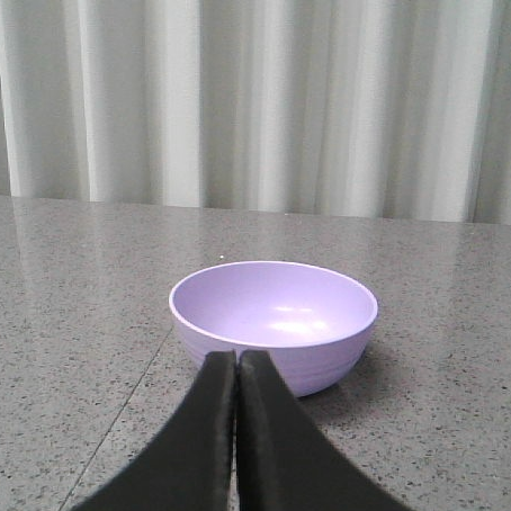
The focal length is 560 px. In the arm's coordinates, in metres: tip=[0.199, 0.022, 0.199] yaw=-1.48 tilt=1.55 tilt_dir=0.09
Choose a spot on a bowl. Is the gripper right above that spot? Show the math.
Bowl: pixel (274, 321)
Where the gripper would land: below the picture
Error right in the picture ~ 0.031 m
Error up in the picture ~ 0.261 m
Picture right, in the arm's axes = (cos(yaw), sin(yaw)) = (cos(-1.48), sin(-1.48)) = (0.091, -0.996)
Picture up, in the arm's axes = (-sin(yaw), cos(yaw)) = (0.996, 0.091)
Move = error right * picture right + error up * picture up = 0.031 * (0.091, -0.996) + 0.261 * (0.996, 0.091) = (0.263, -0.007) m
Target = tip + move = (0.199, 0.022) + (0.263, -0.007) = (0.462, 0.015) m
Distance to move = sqrt(0.263**2 + (-0.007)**2) = 0.263 m
Lined up (within 0.02 m)? 0.263 >= 0.02, so no
